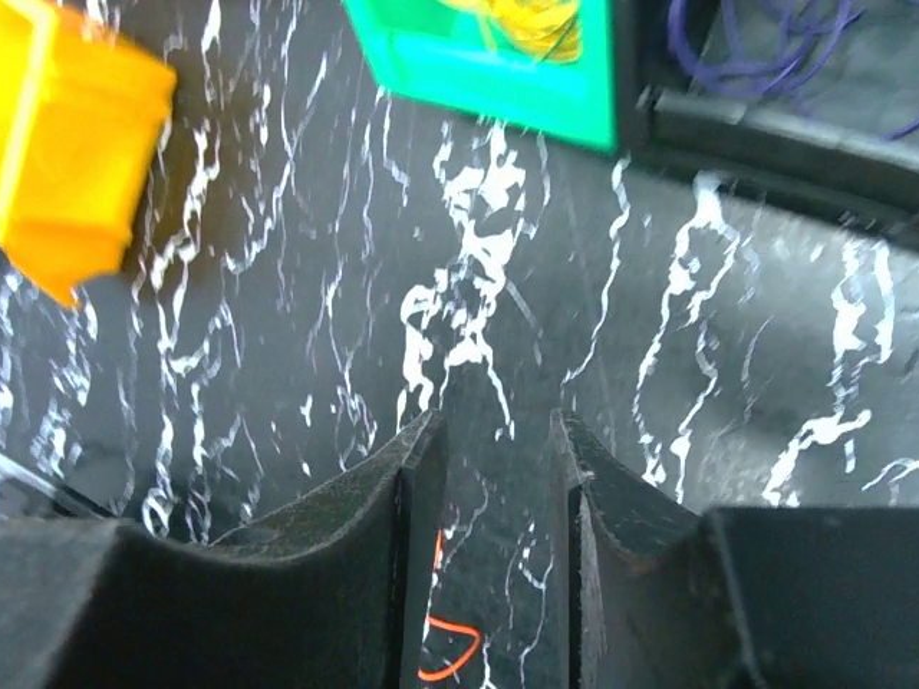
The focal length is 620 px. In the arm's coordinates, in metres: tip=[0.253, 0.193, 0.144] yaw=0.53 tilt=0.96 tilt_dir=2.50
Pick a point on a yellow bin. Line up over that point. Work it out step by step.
Yellow bin: at (45, 96)
Going straight down, the gripper lands at: (654, 386)
Error right in the picture ≈ -0.314 m
Error up in the picture ≈ 0.155 m
Picture right, in the arm's axes = (cos(yaw), sin(yaw)) = (cos(0.53), sin(0.53)) = (0.863, 0.506)
Picture up, in the arm's axes = (-sin(yaw), cos(yaw)) = (-0.506, 0.863)
Move = error right * picture right + error up * picture up = -0.314 * (0.863, 0.506) + 0.155 * (-0.506, 0.863) = (-0.349, -0.025) m
Target = tip + move = (0.253, 0.193) + (-0.349, -0.025) = (-0.096, 0.168) m
Length of the move = sqrt((-0.349)^2 + (-0.025)^2) = 0.350 m
Lined up to begin with (within 0.02 m)? 0.350 >= 0.02, so no
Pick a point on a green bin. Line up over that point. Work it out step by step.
Green bin: at (434, 65)
Going straight down, the gripper lands at: (654, 386)
Error right in the picture ≈ -0.078 m
Error up in the picture ≈ 0.134 m
Picture right, in the arm's axes = (cos(yaw), sin(yaw)) = (cos(0.53), sin(0.53)) = (0.863, 0.506)
Picture up, in the arm's axes = (-sin(yaw), cos(yaw)) = (-0.506, 0.863)
Move = error right * picture right + error up * picture up = -0.078 * (0.863, 0.506) + 0.134 * (-0.506, 0.863) = (-0.135, 0.076) m
Target = tip + move = (0.253, 0.193) + (-0.135, 0.076) = (0.118, 0.269) m
Length of the move = sqrt((-0.135)^2 + 0.076^2) = 0.155 m
Lined up to begin with (within 0.02 m)? 0.155 >= 0.02, so no
